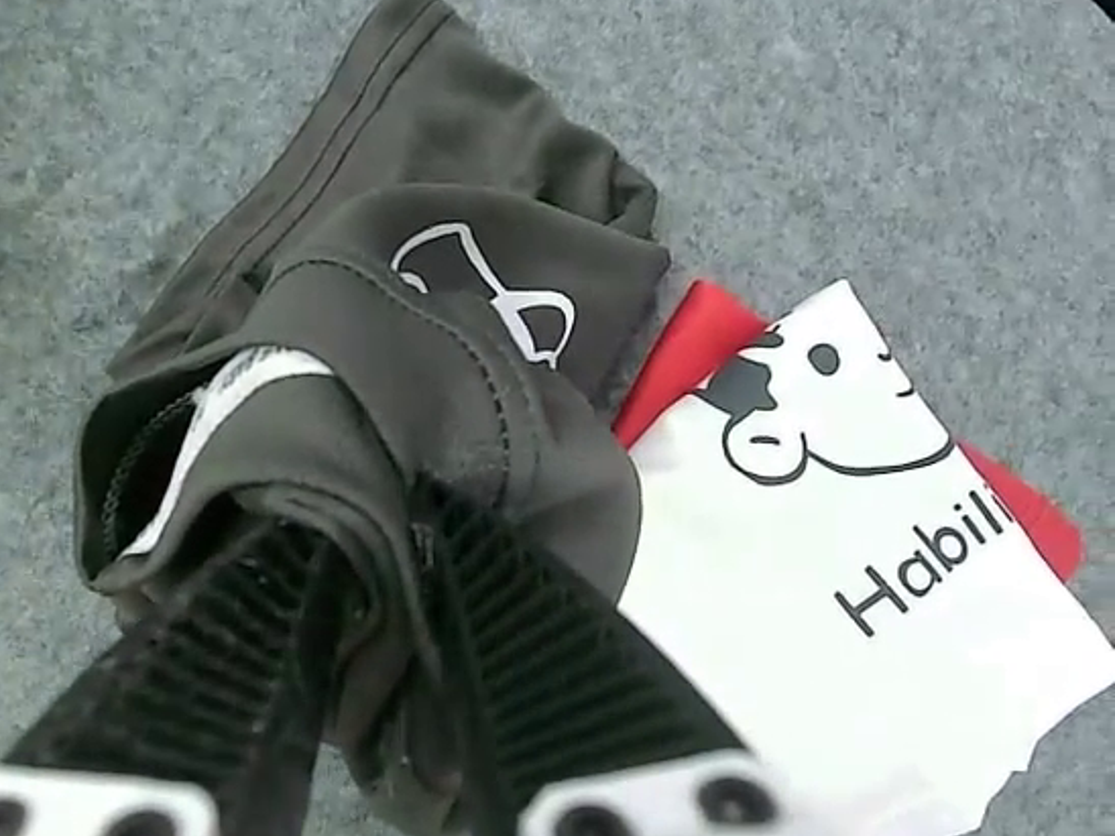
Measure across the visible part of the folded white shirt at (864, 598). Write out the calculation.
True size ≈ 16.1 cm
Edge pixels: (690, 394), (1012, 772)
Size in pixels = √((1012 − 690)² + (772 − 394)²) = 497 px
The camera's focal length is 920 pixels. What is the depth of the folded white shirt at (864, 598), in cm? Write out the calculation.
Distance = focal length × true size ÷ size in pixels = 920 × 16.1 ÷ 497 = 29.8 cm
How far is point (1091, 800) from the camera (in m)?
0.37
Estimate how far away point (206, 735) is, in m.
0.09
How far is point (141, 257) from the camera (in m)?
0.28
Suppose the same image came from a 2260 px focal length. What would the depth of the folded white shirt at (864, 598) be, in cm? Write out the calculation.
Distance = focal length × true size ÷ size in pixels = 2260 × 16.1 ÷ 497 = 73.2 cm
